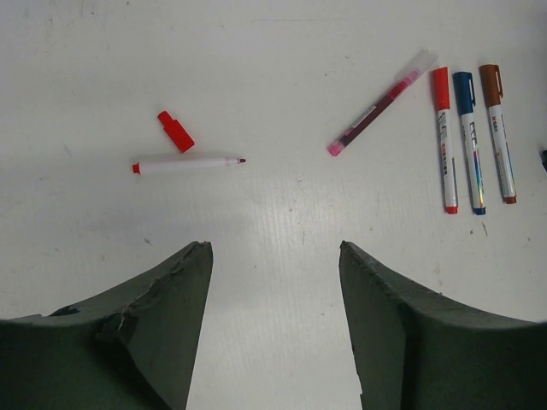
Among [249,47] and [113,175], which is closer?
[113,175]

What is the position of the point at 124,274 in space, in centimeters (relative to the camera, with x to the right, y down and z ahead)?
(-11.8, 5.2, 26.3)

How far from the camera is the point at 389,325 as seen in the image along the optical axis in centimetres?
8.2

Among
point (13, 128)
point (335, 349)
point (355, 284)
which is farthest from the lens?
point (335, 349)

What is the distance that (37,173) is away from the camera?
0.819 ft

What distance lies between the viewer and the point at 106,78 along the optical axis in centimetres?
26.0

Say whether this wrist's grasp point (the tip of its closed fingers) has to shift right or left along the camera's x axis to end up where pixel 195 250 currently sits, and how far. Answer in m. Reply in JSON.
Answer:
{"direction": "left", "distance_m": 0.030}

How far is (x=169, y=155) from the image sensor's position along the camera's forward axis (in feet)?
0.89

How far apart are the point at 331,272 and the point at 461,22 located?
0.919 feet

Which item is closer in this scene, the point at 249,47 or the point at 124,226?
the point at 124,226

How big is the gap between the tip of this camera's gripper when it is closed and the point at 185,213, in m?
0.14

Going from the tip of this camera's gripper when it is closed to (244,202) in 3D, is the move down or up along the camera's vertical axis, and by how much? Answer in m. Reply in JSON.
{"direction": "up", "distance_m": 0.023}

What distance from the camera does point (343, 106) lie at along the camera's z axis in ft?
0.99

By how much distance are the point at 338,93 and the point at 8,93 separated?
0.26 meters

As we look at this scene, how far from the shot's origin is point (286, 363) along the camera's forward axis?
292 mm

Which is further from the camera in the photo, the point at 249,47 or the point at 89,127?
the point at 249,47

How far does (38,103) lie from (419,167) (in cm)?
32.6

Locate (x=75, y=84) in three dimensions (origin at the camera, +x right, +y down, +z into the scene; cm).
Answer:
(-15.3, -9.6, 25.5)

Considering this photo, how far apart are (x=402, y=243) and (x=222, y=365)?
195mm

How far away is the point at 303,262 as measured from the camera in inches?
11.61

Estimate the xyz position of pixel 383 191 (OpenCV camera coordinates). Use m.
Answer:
(0.102, -0.015, 0.311)

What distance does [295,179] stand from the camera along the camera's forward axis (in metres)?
0.29

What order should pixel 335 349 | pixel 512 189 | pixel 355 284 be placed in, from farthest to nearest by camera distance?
pixel 512 189 → pixel 335 349 → pixel 355 284

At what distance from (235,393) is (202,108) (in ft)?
0.79

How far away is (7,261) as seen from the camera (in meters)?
0.25

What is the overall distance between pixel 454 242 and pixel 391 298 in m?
0.29

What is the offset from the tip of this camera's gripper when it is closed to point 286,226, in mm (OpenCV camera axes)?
(11, -2, 142)
